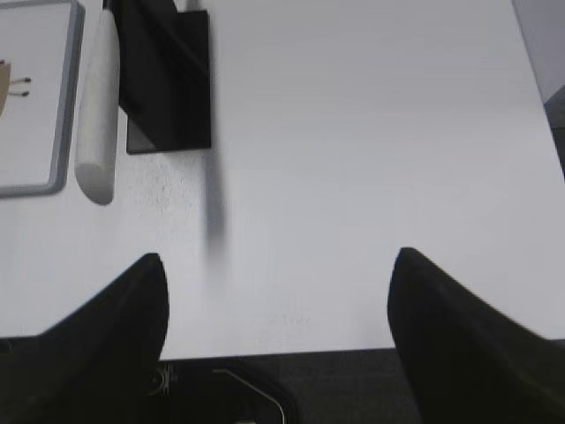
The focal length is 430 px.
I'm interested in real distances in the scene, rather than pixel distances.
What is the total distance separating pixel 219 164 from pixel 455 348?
12.87 inches

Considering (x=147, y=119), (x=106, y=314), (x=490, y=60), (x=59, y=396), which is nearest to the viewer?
(x=59, y=396)

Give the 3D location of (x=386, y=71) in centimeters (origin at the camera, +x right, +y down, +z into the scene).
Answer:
(9.6, -11.7, 40.8)

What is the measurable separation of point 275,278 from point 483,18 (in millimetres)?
315

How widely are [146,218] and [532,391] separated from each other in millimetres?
356

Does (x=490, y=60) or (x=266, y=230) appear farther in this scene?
(x=490, y=60)

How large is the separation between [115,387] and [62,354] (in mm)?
18

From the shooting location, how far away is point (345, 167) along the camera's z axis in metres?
0.383

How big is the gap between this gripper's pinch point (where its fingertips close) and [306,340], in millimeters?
240

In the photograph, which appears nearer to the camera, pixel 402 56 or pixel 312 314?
pixel 312 314

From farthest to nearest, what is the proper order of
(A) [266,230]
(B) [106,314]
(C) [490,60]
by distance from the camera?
(C) [490,60], (A) [266,230], (B) [106,314]

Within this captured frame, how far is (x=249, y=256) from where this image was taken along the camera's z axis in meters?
0.365

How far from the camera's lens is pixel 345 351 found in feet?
1.121

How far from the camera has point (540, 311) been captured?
1.114 ft

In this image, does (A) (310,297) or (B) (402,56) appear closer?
(A) (310,297)

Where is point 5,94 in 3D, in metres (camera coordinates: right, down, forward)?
(-0.269, -0.097, 0.421)

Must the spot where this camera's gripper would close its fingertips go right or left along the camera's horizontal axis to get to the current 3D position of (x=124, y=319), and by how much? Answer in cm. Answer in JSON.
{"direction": "left", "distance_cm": 3.2}

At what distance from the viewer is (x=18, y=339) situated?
1.179ft

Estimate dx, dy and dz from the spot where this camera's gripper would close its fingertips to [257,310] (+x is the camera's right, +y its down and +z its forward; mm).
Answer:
(-21, 68, 231)

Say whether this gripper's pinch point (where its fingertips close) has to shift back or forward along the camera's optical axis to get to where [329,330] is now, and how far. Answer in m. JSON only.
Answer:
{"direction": "forward", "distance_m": 0.223}

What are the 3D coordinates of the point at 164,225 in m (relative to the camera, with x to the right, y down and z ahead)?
(-0.104, 0.026, 0.378)

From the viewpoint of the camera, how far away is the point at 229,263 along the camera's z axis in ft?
1.196

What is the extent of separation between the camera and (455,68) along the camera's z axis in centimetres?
40.4

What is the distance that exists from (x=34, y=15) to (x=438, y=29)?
15.99 inches

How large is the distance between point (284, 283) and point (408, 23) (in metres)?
0.274

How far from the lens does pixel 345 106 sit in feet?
1.311

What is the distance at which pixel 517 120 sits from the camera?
38.5 cm
